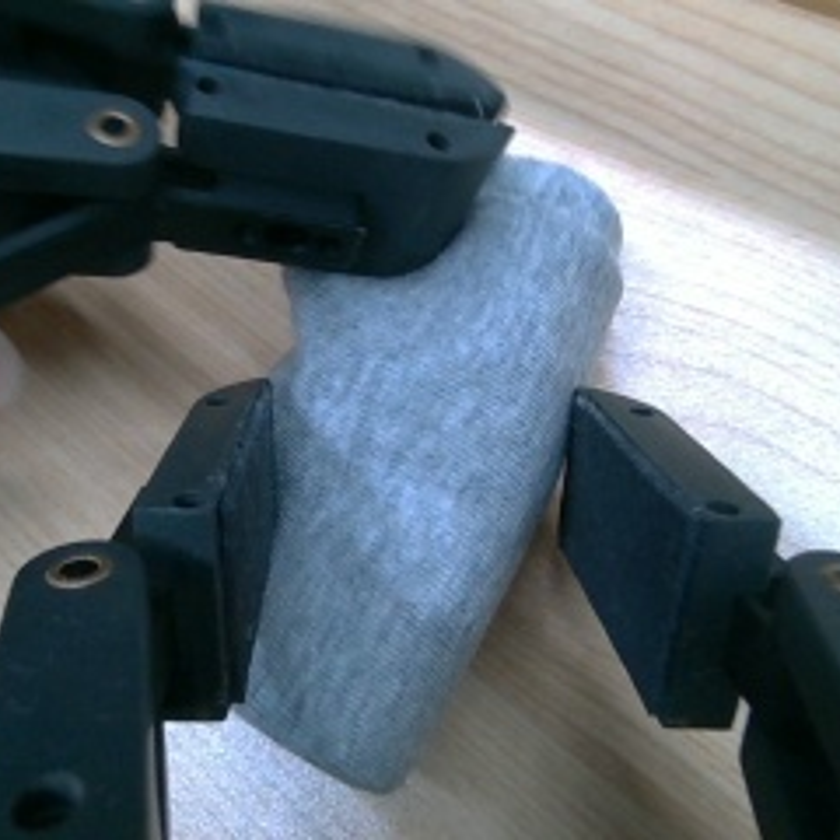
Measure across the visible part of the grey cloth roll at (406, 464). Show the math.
Actual size: about 3.4 cm
Edge pixels: (275, 420), (544, 510)
Size in pixels = sqrt((544 - 275)^2 + (510 - 420)^2) = 284 px
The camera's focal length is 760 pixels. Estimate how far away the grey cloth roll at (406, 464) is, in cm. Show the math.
Distance = focal length * actual size / size in pixels = 760 * 3.4 / 284 = 9.1 cm
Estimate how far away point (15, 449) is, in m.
0.15
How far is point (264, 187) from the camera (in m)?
0.09
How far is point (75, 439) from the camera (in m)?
0.14
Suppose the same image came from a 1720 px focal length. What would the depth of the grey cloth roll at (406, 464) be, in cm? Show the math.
Distance = focal length * actual size / size in pixels = 1720 * 3.4 / 284 = 20.6 cm
